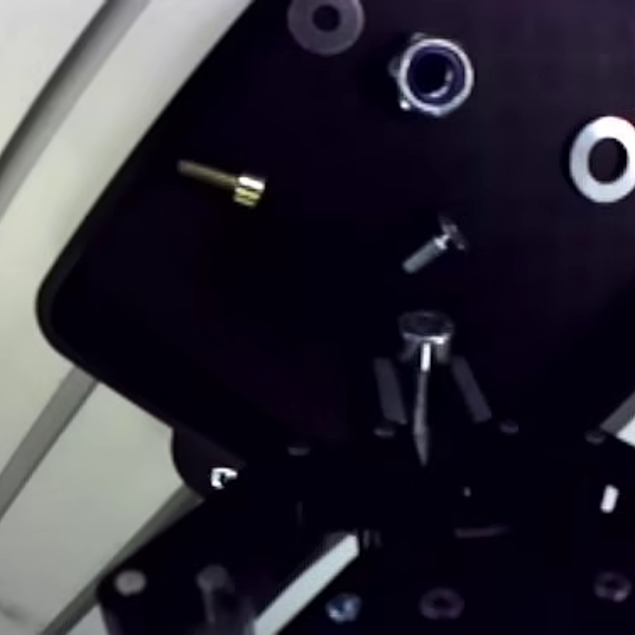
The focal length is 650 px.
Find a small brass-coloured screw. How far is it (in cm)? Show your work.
Location: (223, 179)
Opposite edges: (183, 174), (260, 194)
Span in the image = sqrt((260 - 183)**2 + (194 - 174)**2) = 80 px
Physical span ~ 1.9 cm
Depth = focal length * physical span / span in the image = 650 * 1.9 / 80 = 15.4 cm
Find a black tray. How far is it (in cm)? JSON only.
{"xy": [267, 321], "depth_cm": 17.4}
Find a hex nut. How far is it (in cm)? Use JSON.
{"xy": [433, 75], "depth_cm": 14.3}
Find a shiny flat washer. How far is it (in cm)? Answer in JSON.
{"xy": [605, 157], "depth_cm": 15.9}
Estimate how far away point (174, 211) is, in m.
0.159
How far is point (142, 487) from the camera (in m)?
0.201
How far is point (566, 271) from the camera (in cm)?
17.4
